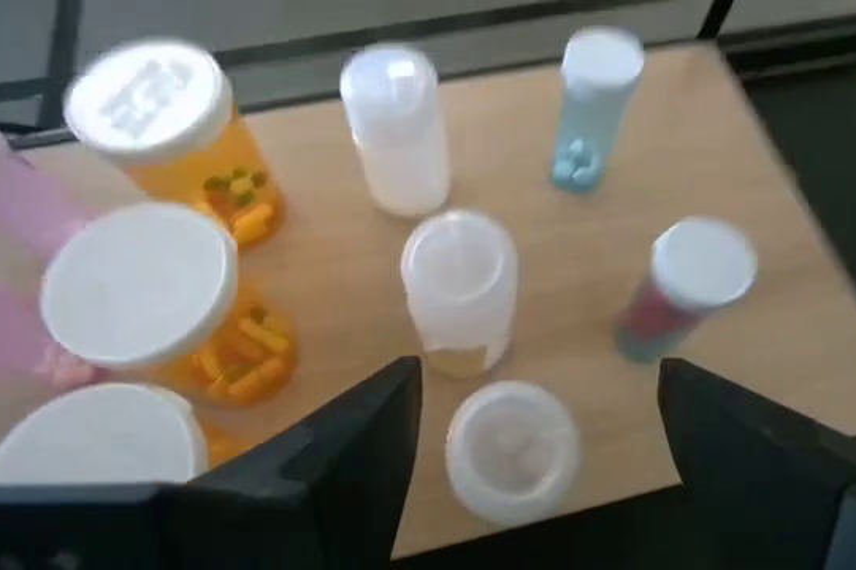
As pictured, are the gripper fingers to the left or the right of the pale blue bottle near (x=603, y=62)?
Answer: left
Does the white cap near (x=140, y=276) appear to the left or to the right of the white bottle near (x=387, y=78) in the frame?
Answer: left
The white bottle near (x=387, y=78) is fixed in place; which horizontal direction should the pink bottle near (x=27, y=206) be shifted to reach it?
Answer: right
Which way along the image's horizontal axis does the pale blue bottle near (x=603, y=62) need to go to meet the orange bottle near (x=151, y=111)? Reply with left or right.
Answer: left
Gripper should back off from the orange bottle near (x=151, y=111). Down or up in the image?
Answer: down
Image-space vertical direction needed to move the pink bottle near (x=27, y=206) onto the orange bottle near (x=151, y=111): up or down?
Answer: up
